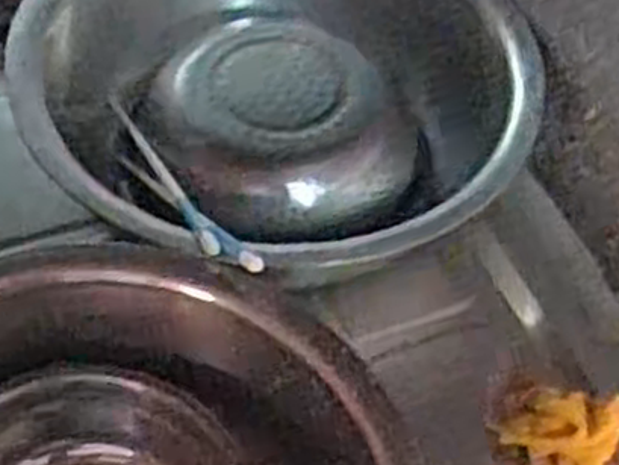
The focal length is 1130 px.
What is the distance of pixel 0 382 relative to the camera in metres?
0.612

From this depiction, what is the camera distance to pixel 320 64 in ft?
2.485

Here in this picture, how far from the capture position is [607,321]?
0.785 m

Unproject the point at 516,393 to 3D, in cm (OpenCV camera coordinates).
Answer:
(12.8, 9.9, 69.1)

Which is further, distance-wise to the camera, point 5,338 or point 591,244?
point 591,244

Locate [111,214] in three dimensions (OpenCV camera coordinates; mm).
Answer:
(-116, -10, 659)

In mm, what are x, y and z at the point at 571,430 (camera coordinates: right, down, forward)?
(153, 116, 655)

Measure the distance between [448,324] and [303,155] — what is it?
0.151 metres

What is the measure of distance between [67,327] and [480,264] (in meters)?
0.292

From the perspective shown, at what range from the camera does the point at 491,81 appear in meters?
0.794

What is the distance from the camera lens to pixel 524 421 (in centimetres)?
67.8

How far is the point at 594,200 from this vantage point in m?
0.769

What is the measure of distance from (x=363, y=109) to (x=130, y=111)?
166 millimetres

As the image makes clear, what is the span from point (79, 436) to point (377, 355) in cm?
22.1

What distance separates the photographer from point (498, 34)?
786 mm

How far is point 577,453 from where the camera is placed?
66.1 centimetres

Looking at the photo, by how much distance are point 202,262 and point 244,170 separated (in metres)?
0.140

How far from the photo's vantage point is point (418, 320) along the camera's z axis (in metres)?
0.761

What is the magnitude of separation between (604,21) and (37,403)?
41.5 centimetres
